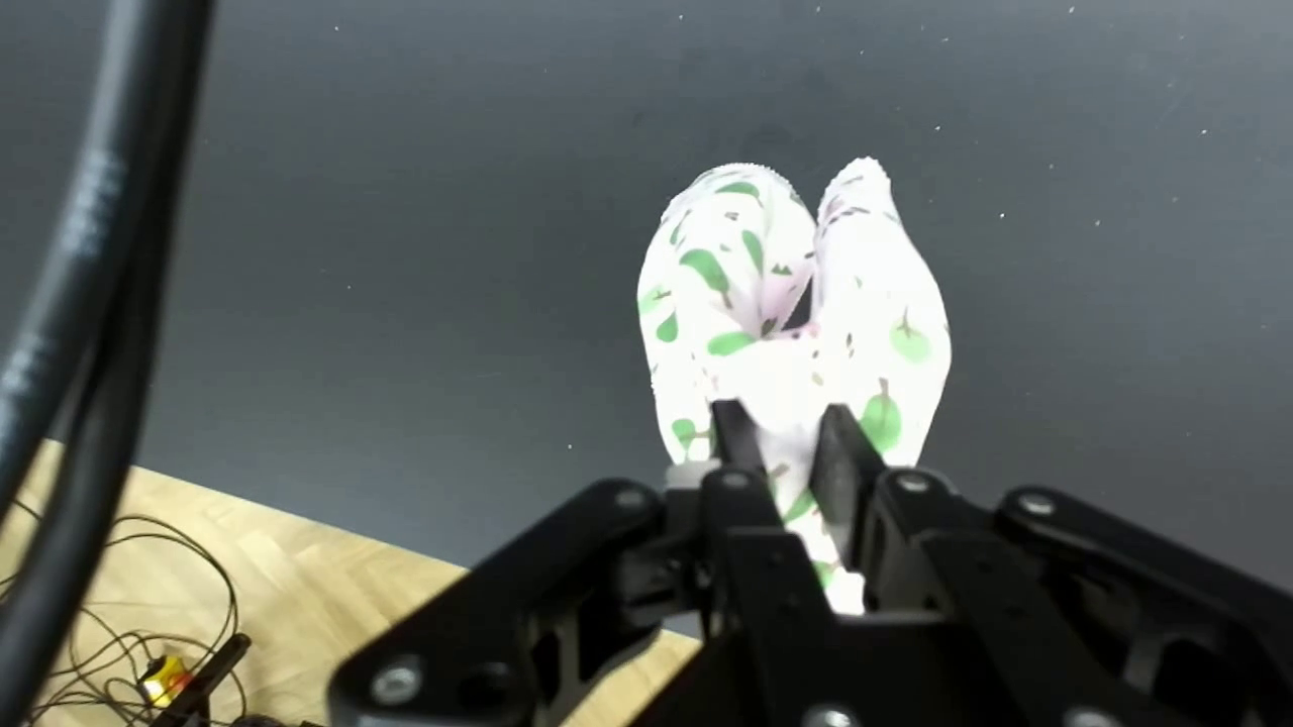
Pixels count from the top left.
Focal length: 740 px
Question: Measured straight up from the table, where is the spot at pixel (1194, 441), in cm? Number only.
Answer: 0

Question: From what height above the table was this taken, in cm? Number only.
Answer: 40

